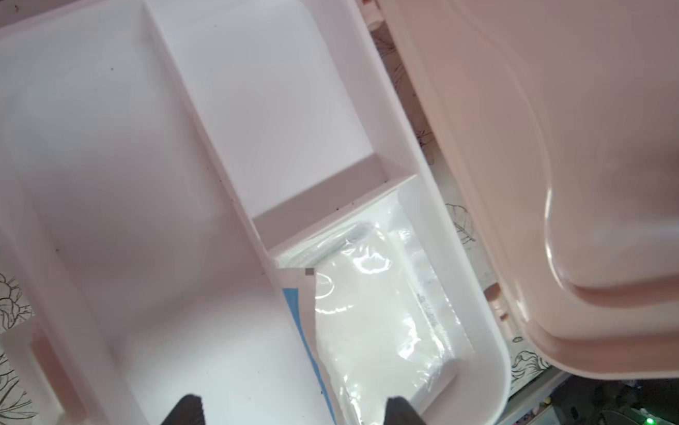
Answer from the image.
[request] Has the gauze packet seen at (375,322) got more than 9 centimetres of space between it and the camera?
A. Yes B. No
[reply] A. Yes
[request] what is distance of the point at (476,171) to the camera
A. 17.1 centimetres B. 10.1 centimetres
[reply] A. 17.1 centimetres
[request] Given the point at (62,410) and the point at (639,283), return the one closer to the camera.
A. the point at (62,410) B. the point at (639,283)
[reply] A. the point at (62,410)
